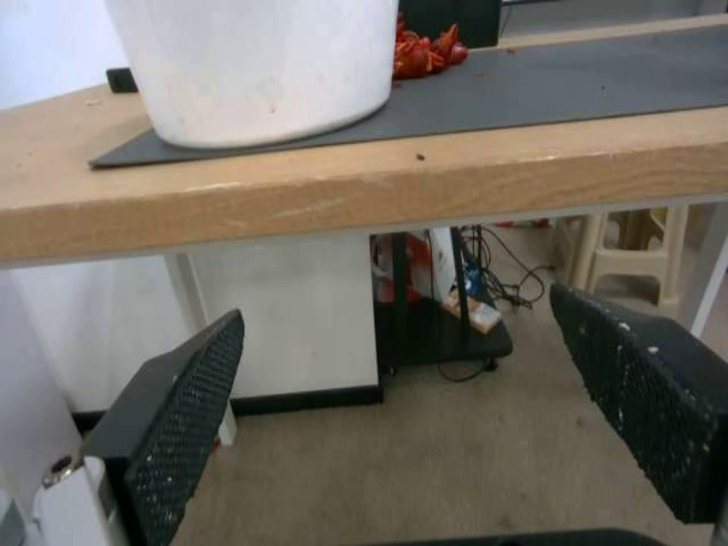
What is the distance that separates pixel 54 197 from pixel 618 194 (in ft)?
0.990

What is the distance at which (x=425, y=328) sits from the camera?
1.264 metres

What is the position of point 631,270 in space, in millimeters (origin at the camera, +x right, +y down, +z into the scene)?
(995, -16, 1361)

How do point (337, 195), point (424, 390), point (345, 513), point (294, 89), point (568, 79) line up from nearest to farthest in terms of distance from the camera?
point (337, 195) → point (294, 89) → point (568, 79) → point (345, 513) → point (424, 390)

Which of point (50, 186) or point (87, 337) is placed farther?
point (87, 337)

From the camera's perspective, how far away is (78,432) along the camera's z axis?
112.7 centimetres

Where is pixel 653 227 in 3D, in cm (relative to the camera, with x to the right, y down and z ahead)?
(112.2, -14.0, 141.6)

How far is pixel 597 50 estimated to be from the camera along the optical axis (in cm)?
45.7

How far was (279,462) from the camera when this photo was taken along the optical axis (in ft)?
3.368

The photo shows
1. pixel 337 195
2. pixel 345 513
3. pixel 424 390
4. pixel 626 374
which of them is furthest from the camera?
pixel 424 390

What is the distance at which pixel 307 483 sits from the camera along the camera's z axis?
97.8 centimetres

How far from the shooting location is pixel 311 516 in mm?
918

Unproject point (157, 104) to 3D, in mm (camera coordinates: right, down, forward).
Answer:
(-132, -83, 234)

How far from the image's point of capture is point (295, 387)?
1125 millimetres

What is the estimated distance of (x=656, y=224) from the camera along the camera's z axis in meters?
1.414

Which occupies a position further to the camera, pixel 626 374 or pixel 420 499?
pixel 420 499

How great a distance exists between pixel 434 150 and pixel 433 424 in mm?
964

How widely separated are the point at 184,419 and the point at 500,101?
0.894 feet

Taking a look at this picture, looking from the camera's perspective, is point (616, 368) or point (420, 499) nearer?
point (616, 368)

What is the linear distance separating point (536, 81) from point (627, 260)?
131.6 cm

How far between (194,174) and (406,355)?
102.7 cm

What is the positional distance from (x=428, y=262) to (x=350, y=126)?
0.948m

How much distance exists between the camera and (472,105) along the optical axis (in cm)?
27.8
